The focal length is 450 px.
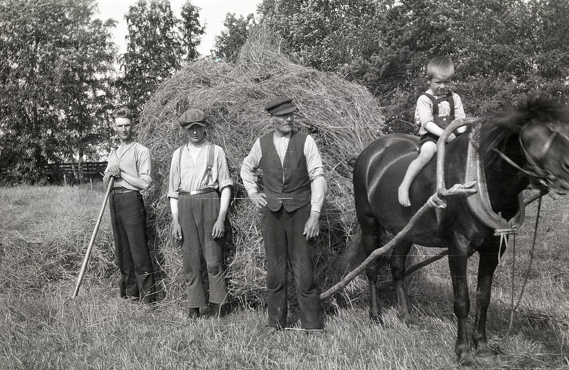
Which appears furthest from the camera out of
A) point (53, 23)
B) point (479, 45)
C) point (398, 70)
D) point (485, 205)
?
point (398, 70)

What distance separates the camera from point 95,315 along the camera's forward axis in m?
4.70

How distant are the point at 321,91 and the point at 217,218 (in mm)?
1934

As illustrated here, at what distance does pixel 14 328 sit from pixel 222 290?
1.98 metres

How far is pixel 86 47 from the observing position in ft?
24.7

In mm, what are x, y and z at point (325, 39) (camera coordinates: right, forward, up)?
(2048, 22288, 7248)

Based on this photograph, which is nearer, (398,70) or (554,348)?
(554,348)

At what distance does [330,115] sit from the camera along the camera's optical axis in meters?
5.04

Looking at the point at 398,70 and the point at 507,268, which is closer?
the point at 507,268

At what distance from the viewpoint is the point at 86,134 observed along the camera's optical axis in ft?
36.3

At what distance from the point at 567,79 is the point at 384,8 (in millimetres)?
11464

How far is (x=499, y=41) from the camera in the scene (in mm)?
14803

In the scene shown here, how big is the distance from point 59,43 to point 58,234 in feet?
12.2

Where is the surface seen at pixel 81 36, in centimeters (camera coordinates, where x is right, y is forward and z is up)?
(-306, 674, 223)

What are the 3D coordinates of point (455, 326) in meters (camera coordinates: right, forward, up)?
(1.60, 4.15, -1.31)

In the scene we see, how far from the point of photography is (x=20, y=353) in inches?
145

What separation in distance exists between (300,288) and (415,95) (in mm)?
14154

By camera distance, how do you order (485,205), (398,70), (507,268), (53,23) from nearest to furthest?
1. (485,205)
2. (507,268)
3. (53,23)
4. (398,70)

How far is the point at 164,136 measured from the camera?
218 inches

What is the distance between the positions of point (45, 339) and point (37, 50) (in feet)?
20.6

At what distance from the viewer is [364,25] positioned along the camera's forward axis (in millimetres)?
22001

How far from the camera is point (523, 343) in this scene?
3.56 meters

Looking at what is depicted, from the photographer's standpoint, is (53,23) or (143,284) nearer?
(143,284)
